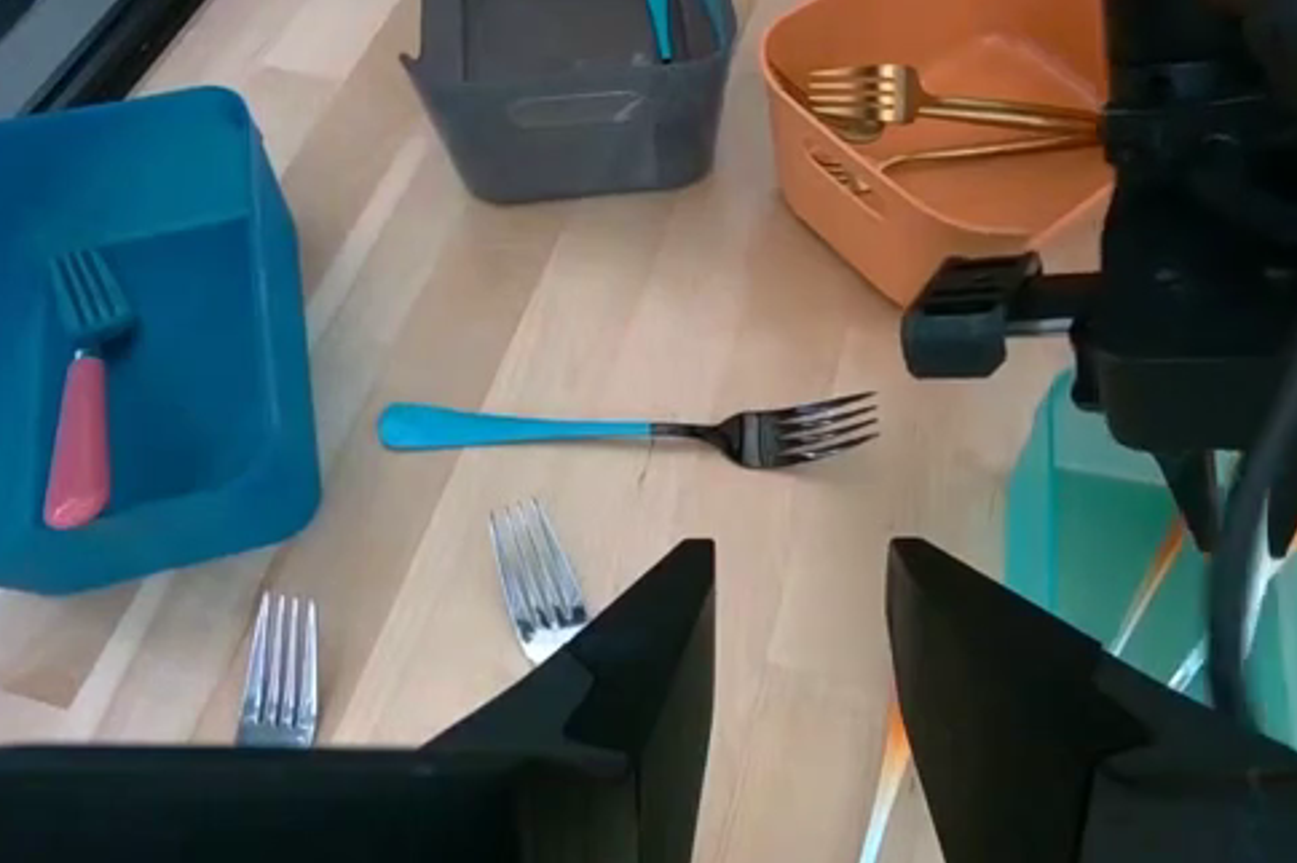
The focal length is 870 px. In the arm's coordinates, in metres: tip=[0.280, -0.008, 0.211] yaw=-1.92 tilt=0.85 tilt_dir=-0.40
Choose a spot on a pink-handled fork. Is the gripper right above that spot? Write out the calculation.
Pink-handled fork: pixel (79, 414)
Going straight down, the gripper lands at: (714, 780)
Error right in the image ≈ -0.224 m
Error up in the image ≈ 0.110 m
Image right, in the arm's axes = (cos(yaw), sin(yaw)) = (cos(-1.92), sin(-1.92)) = (-0.342, -0.940)
Image up, in the arm's axes = (-sin(yaw), cos(yaw)) = (0.940, -0.342)
Move = error right · image right + error up · image up = -0.224 · (-0.342, -0.940) + 0.110 · (0.940, -0.342) = (0.180, 0.173) m
Target = tip + move = (0.280, -0.008) + (0.180, 0.173) = (0.460, 0.165) m
Distance to move = √(0.180² + 0.173²) = 0.250 m
Lined up (within 0.02 m)? 0.250 ≥ 0.02, so no
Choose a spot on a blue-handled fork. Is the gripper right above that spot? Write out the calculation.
Blue-handled fork: pixel (631, 432)
Going straight down, the gripper lands at: (714, 780)
Error right in the image ≈ -0.034 m
Error up in the image ≈ 0.132 m
Image right, in the arm's axes = (cos(yaw), sin(yaw)) = (cos(-1.92), sin(-1.92)) = (-0.342, -0.940)
Image up, in the arm's axes = (-sin(yaw), cos(yaw)) = (0.940, -0.342)
Move = error right · image right + error up · image up = -0.034 · (-0.342, -0.940) + 0.132 · (0.940, -0.342) = (0.136, -0.013) m
Target = tip + move = (0.280, -0.008) + (0.136, -0.013) = (0.416, -0.021) m
Distance to move = √(0.136² + (-0.013)²) = 0.137 m
Lined up (within 0.02 m)? 0.137 ≥ 0.02, so no
